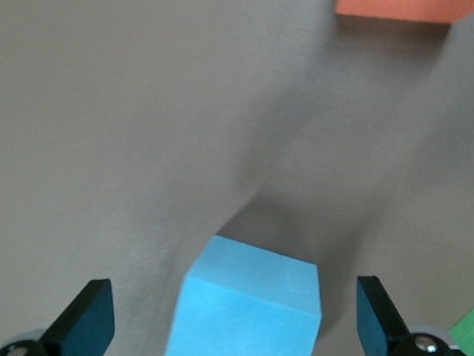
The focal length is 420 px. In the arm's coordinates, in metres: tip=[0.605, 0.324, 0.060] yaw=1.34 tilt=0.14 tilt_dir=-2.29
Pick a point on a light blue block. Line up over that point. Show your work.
Light blue block: pixel (249, 313)
Spot straight below the gripper: (256, 236)
Error right in the picture: about 0.004 m
Error up in the picture: about -0.014 m
Picture right, in the arm's axes = (cos(yaw), sin(yaw)) = (cos(1.34), sin(1.34)) = (0.229, 0.973)
Picture up, in the arm's axes = (-sin(yaw), cos(yaw)) = (-0.973, 0.229)
Move = error right * picture right + error up * picture up = 0.004 * (0.229, 0.973) + (-0.014) * (-0.973, 0.229) = (0.015, 0.001) m
Goal = tip + move = (0.605, 0.324) + (0.015, 0.001) = (0.620, 0.325) m
Length of the move = sqrt(0.015^2 + 0.001^2) = 0.015 m
Lined up before the move (within 0.02 m)? 0.015 < 0.02, so yes
